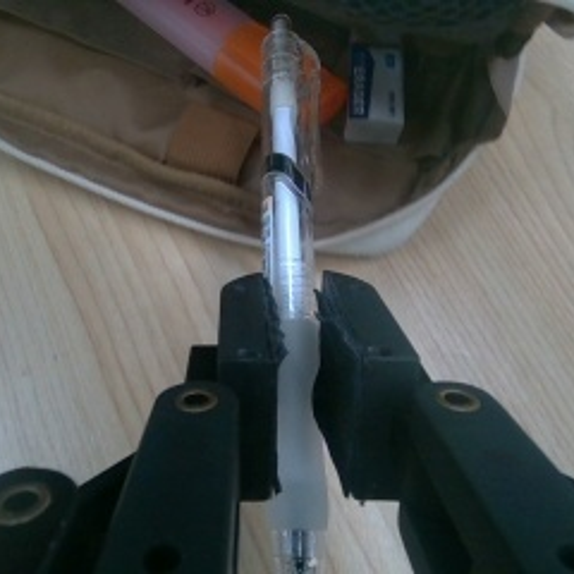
front-most of the orange highlighter @ 209,29, the pen @ 295,508 = pen
the small eraser @ 374,125 longest visible dimension (m) = 0.032
width of the small eraser @ 374,125 in scene (m) = 0.017
